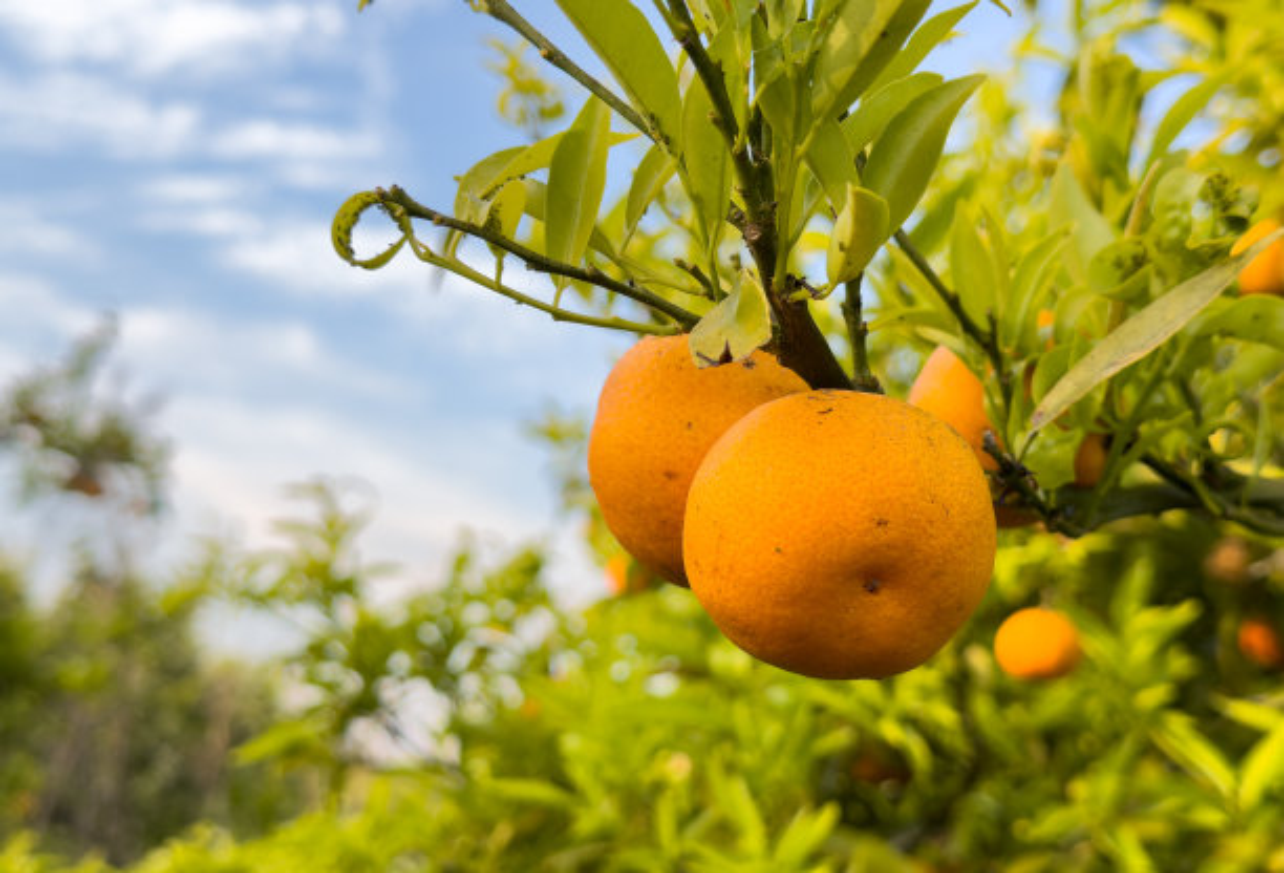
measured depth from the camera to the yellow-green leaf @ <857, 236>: 30.0 cm.
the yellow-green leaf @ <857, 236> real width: 1.1 cm.
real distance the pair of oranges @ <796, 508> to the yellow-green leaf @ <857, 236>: 6.2 cm.
